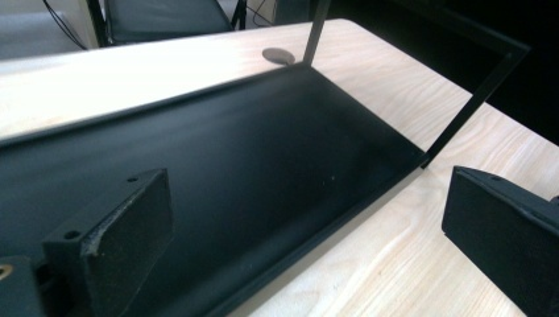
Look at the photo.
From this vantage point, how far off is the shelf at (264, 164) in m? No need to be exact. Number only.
0.25

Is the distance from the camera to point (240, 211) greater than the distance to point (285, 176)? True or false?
false

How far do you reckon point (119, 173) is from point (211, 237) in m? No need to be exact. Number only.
0.09

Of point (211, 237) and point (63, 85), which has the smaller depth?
point (211, 237)

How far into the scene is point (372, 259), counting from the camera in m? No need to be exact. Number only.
0.20

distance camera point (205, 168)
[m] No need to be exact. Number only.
0.23

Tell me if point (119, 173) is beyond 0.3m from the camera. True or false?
false

